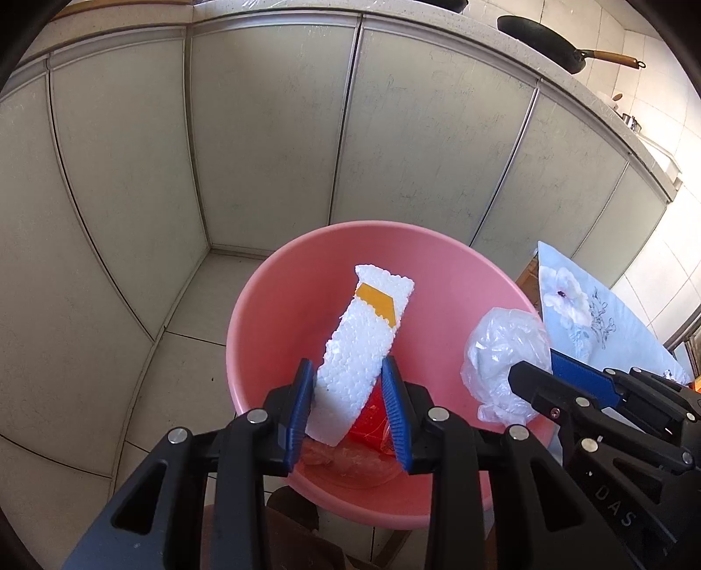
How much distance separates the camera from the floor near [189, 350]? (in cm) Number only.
59.7
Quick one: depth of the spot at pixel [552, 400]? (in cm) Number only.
8.6
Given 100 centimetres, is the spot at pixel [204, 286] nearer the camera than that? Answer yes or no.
yes
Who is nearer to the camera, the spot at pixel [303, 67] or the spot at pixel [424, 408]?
spot at pixel [424, 408]
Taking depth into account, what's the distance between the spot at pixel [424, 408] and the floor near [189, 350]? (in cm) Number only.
67.8
